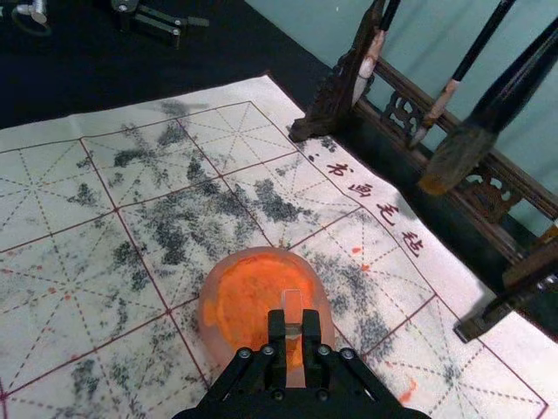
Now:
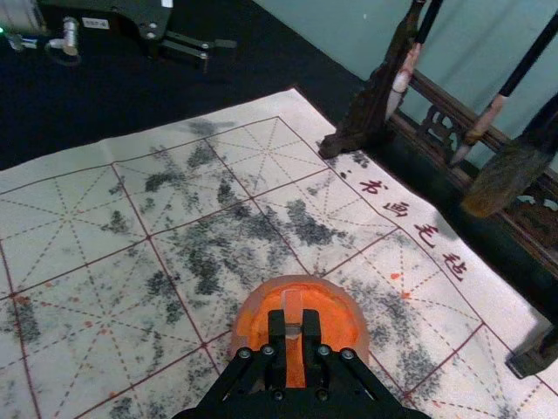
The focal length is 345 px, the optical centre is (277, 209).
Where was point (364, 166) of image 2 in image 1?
[332, 150]
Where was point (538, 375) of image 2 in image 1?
[480, 339]
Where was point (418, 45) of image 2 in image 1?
[381, 32]
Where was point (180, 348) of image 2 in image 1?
[144, 314]
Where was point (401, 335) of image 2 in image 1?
[359, 304]
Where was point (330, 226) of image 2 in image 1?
[296, 204]
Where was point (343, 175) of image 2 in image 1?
[311, 157]
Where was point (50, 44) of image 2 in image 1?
[17, 9]
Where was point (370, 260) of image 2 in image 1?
[333, 235]
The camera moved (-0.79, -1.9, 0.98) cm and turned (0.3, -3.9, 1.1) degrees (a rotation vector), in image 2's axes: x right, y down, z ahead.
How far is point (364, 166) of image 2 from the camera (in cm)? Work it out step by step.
In image 1: (332, 150)
Lens distortion: small
With the camera's turn undone = (332, 150) rotated by (-0.3, 3.9, -1.1) degrees = (355, 150)
Disparity in y = 150 - 166 = -16 px
Pixels from centre = 150 - 209 = -59 px
Depth = (focal length * move down - pixels from centre * move ahead) / disparity = (345 * (-1.9) - (-59) * 0.98) / (-16) = (-655.5 - (-57.82)) / (-16) = -597.68 / (-16) = 37.4 cm
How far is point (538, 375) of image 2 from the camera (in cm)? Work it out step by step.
In image 1: (480, 339)
Lens distortion: small
With the camera's turn undone = (480, 339) rotated by (-0.3, 3.9, -1.1) degrees = (516, 343)
Disparity in y = 343 - 375 = -32 px
Pixels from centre = 343 - 209 = 134 px
Depth = (focal length * move down - pixels from centre * move ahead) / disparity = (345 * (-1.9) - 134 * 0.98) / (-32) = (-655.5 - 131.32) / (-32) = -786.82 / (-32) = 24.6 cm
